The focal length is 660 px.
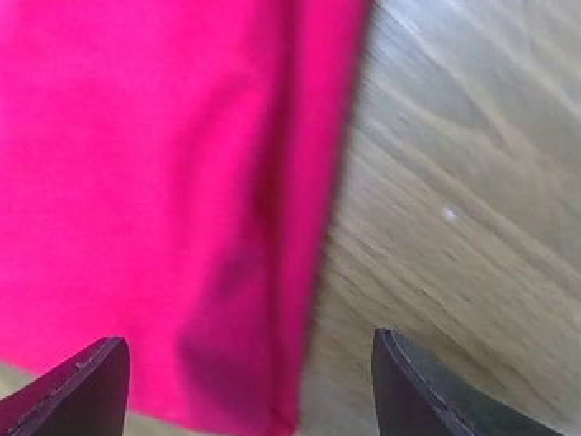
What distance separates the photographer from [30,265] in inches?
6.77

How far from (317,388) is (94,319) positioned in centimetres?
6.1

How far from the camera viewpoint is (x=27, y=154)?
16.7 centimetres

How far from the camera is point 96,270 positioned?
6.54 inches

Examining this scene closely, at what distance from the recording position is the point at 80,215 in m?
0.165

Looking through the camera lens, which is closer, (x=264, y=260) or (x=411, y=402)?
(x=411, y=402)

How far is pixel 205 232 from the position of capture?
0.505 feet

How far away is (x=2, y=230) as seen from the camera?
173 millimetres

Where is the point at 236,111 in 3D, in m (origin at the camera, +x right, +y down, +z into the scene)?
(-0.012, -0.023, 0.146)

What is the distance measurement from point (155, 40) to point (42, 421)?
9.1 centimetres

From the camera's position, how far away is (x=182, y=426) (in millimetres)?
172

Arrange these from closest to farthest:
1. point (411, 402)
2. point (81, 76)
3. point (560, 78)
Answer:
point (411, 402) < point (560, 78) < point (81, 76)

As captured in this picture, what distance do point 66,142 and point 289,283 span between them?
66 mm

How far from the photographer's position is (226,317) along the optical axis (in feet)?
0.518

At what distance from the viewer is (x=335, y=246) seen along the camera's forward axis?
0.158 meters

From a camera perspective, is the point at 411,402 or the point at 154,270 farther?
the point at 154,270

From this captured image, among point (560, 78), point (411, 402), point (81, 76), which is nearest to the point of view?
point (411, 402)

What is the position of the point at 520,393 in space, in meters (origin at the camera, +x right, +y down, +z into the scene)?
(0.053, 0.040, 0.149)

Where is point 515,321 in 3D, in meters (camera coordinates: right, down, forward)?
(0.050, 0.023, 0.146)

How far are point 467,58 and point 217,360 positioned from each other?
3.59 inches

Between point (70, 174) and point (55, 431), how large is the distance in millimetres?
83

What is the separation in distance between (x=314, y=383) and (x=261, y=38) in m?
0.086

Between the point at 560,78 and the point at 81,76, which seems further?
the point at 81,76
